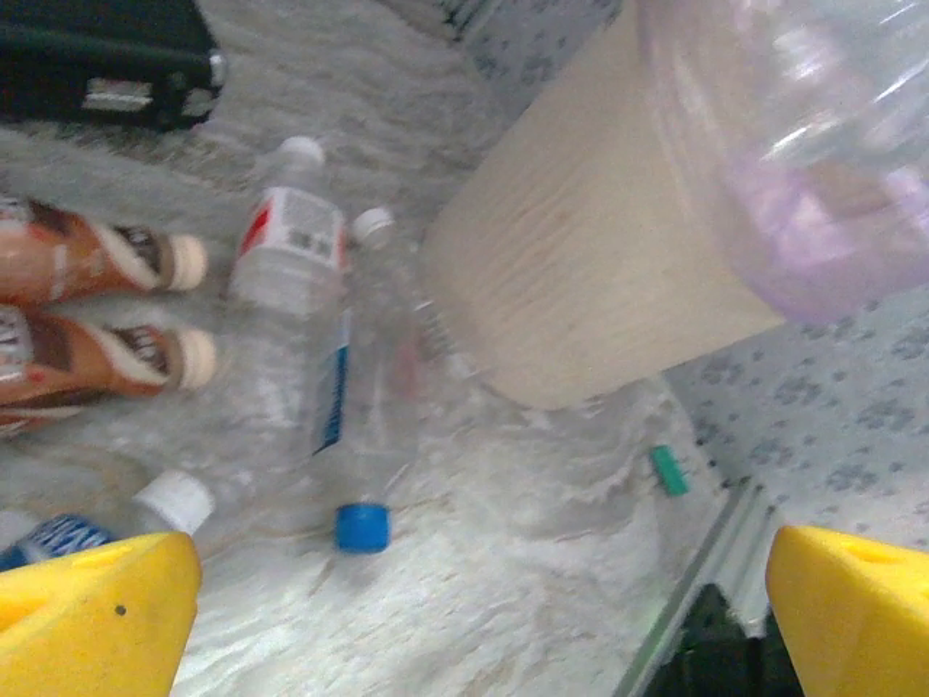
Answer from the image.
Q: For the blue Pocari Sweat label at (68,533) to stay on its side of the gripper but get farther away, must it move left or right in the camera's view?
A: left
Q: If this photo were cropped to just its right half, would most of the black case at (113,61) survive the crop?
A: no
Q: Suppose someone pokes the black case at (113,61) so it slides right in the picture; does it go away from the centre or toward the centre of the frame?
A: toward the centre
